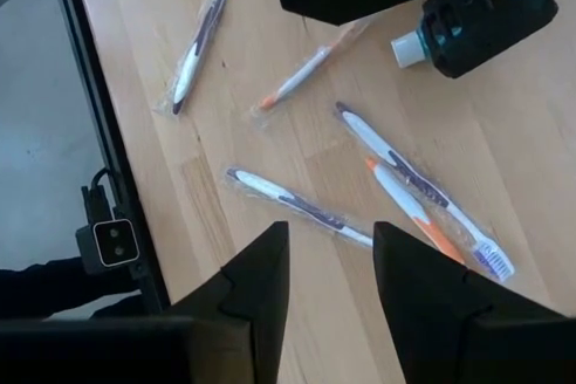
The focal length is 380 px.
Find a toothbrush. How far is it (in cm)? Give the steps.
Position in the image: (491, 256)
Opposite edges: (337, 102), (510, 275)
Size in pixels = √((510 - 337)² + (275 - 102)²) = 245 px
Actual size ≈ 18.7 cm
Distance from the camera = focal length × actual size / size in pixels = 380 × 18.7 / 245 = 29.0 cm
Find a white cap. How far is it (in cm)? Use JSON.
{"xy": [408, 46], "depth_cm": 28.8}
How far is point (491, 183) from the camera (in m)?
0.282
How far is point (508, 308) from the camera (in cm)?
6.1
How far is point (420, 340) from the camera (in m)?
0.076
